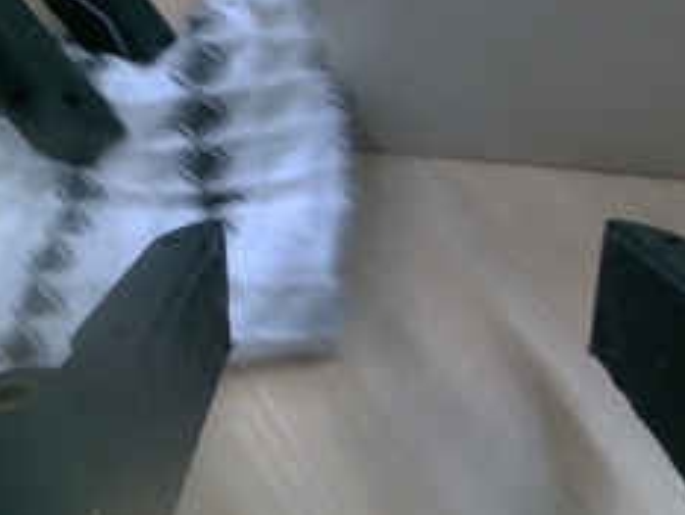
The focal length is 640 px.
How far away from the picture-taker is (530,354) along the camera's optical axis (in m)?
0.129

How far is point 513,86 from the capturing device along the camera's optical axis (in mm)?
135

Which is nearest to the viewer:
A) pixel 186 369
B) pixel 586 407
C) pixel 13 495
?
pixel 13 495

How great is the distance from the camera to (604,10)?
0.117 m

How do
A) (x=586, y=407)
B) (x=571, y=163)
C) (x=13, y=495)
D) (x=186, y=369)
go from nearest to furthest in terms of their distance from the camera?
(x=13, y=495) < (x=186, y=369) < (x=586, y=407) < (x=571, y=163)

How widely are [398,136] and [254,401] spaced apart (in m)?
0.070

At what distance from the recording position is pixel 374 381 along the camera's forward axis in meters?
0.129

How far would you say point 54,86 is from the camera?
5.00 inches

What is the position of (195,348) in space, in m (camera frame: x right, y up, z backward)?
(-0.018, -0.011, -0.080)

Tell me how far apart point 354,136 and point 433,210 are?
0.028 meters

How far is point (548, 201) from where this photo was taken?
14.7cm

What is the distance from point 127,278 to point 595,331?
0.071m

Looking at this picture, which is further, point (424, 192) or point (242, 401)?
point (424, 192)

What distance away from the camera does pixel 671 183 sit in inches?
5.74

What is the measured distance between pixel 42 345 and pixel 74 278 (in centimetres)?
1.6

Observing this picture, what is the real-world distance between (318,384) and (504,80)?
0.244 feet

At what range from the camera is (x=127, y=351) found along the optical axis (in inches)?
2.58

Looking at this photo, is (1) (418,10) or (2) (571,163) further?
(2) (571,163)

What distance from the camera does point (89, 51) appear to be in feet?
0.496

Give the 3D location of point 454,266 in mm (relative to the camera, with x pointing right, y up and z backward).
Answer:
(25, -2, -141)

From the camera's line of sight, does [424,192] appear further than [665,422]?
Yes

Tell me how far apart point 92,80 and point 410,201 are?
0.255 ft

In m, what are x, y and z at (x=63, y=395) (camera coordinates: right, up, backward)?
(-0.026, -0.013, -0.061)
